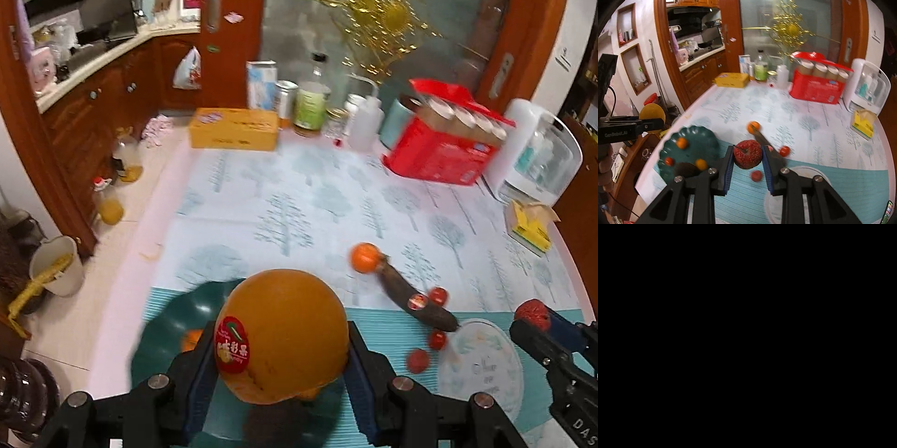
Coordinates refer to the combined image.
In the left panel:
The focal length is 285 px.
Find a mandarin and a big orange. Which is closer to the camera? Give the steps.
Mandarin: at (364, 256), depth: about 38.5 cm
Big orange: at (282, 337), depth: about 9.1 cm
Comparison: 9.1 < 38.5
Closer: big orange
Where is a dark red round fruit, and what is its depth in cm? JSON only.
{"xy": [418, 360], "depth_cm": 30.8}
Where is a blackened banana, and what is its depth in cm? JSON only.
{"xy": [417, 306], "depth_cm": 35.0}
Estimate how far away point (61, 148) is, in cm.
89.2
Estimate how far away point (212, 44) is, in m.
0.519
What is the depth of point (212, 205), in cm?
45.2
